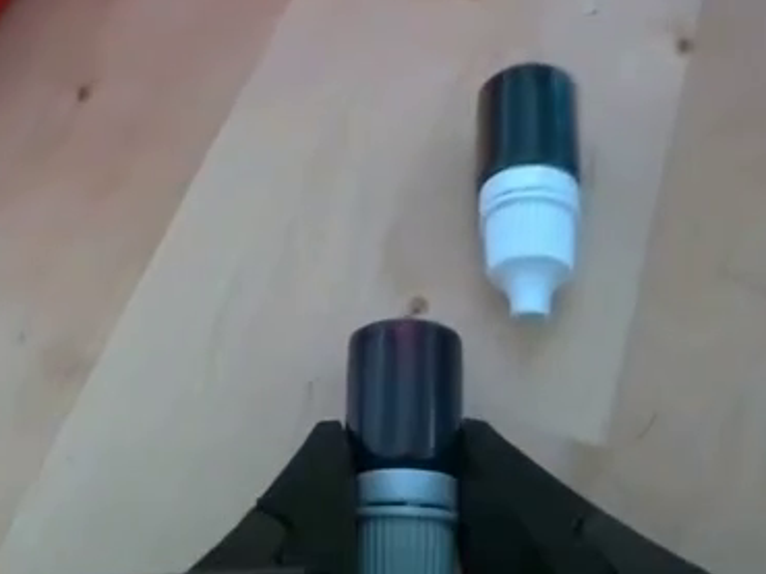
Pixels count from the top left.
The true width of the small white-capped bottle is 1.7 cm.
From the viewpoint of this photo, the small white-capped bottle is 11.2 cm away.
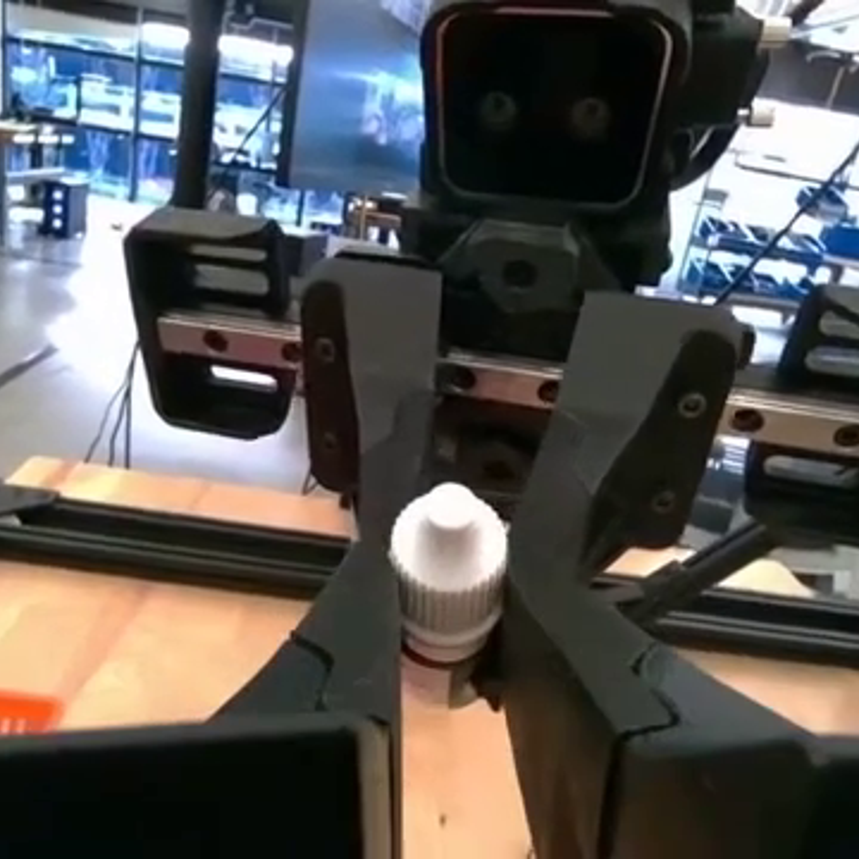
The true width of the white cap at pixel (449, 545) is 1.2 cm.
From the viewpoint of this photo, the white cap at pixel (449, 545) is 8.9 cm away.
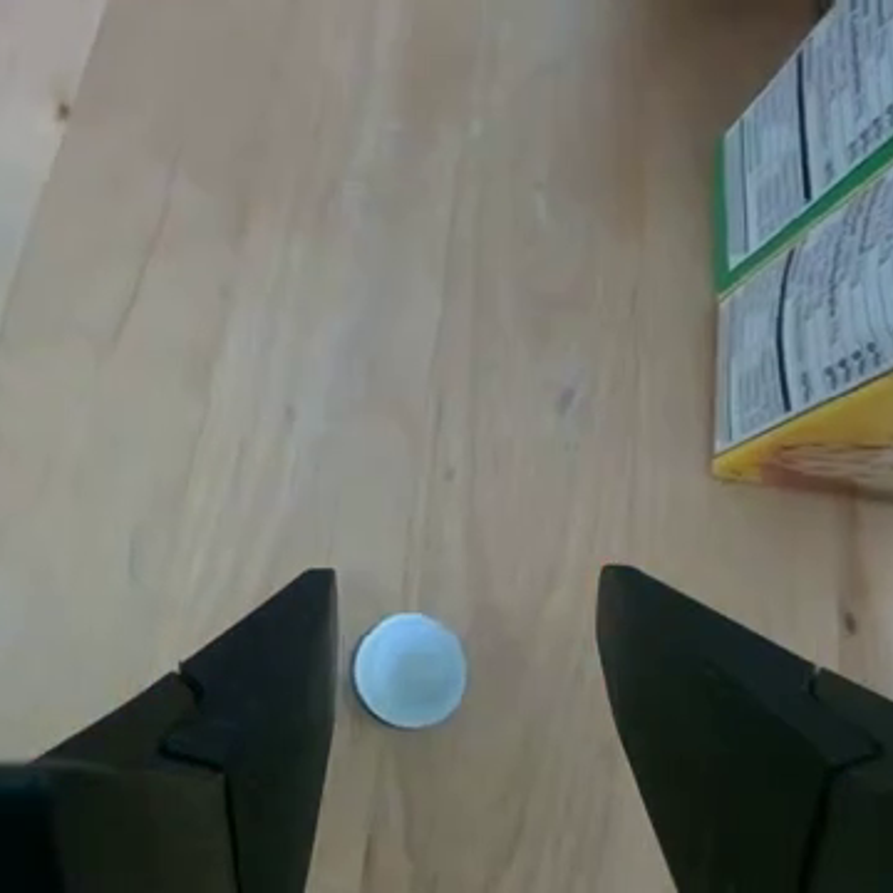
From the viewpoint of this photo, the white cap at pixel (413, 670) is 12.4 cm away.
